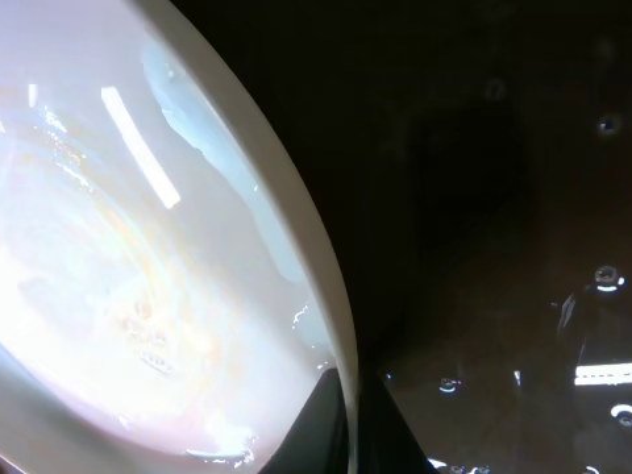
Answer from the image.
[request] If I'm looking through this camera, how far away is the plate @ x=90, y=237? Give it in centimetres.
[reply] About 12.3 cm.
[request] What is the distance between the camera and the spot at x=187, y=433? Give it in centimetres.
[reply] Around 14.7 cm.
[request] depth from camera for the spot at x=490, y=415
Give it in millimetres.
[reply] I'd estimate 90 mm.
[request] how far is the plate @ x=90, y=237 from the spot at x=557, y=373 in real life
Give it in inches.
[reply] I get 4.7 in.
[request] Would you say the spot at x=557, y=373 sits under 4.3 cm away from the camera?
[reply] No
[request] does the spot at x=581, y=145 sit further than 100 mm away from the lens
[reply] No
